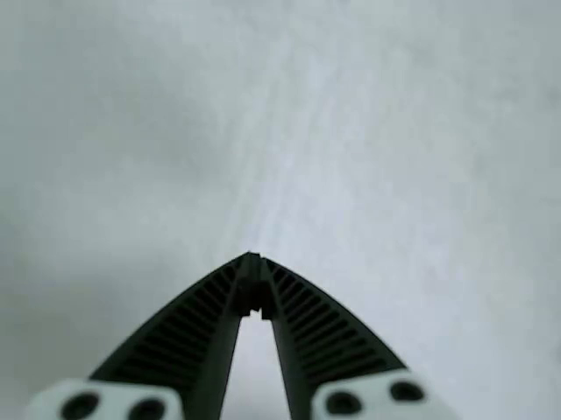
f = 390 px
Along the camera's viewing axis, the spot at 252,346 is 19.3 centimetres out.
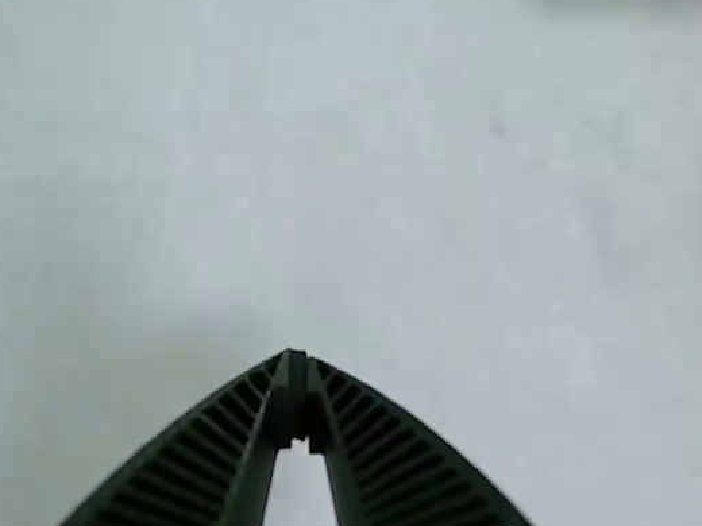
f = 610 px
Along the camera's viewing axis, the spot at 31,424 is 18.6 centimetres out.
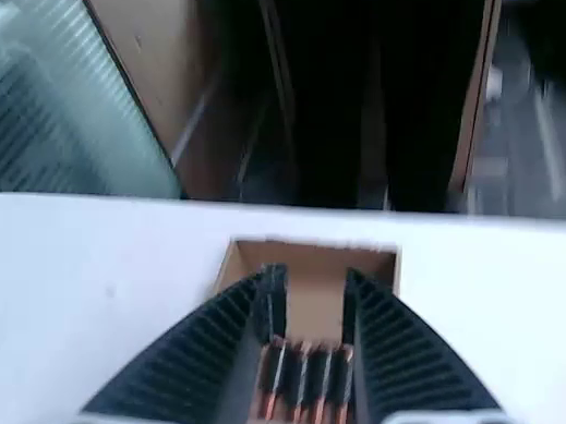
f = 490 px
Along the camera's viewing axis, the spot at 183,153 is 135.1 centimetres out.
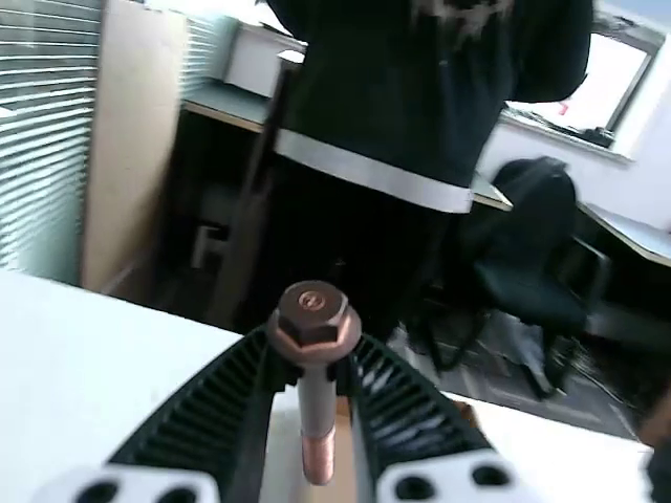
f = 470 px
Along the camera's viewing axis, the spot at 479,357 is 186.9 centimetres out.
